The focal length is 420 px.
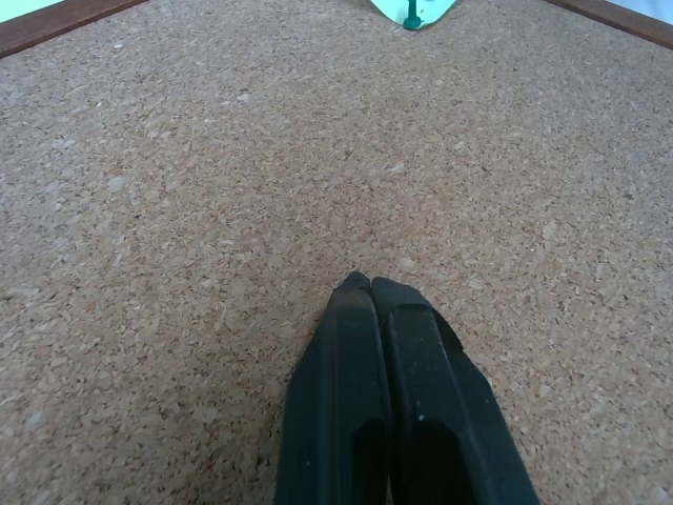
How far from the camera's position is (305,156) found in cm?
13.3

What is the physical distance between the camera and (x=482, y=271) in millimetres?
114

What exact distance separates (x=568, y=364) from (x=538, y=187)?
59 millimetres

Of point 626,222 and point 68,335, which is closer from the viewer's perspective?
point 68,335

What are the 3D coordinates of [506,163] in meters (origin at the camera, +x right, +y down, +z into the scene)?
(0.057, -0.031, 0.139)

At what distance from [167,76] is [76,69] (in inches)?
1.29

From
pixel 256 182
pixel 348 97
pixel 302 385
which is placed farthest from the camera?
pixel 348 97

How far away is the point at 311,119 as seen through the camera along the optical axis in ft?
0.470

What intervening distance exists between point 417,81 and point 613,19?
120 millimetres

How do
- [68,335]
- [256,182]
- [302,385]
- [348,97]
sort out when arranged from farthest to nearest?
[348,97] → [256,182] → [68,335] → [302,385]

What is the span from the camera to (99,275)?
105mm

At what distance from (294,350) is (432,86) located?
117 millimetres

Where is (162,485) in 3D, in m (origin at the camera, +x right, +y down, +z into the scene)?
(-0.034, 0.045, 0.081)

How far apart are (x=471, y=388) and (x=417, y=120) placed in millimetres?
108

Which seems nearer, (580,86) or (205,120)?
(205,120)

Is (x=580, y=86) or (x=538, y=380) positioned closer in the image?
(x=538, y=380)

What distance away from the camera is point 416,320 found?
74mm

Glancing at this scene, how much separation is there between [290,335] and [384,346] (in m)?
0.037

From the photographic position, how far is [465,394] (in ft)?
0.205

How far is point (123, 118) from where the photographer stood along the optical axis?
137mm

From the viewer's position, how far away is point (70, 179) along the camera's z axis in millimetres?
121

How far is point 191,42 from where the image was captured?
0.164 m

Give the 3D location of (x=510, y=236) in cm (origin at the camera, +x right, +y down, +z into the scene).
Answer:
(5.1, -0.6, 12.2)
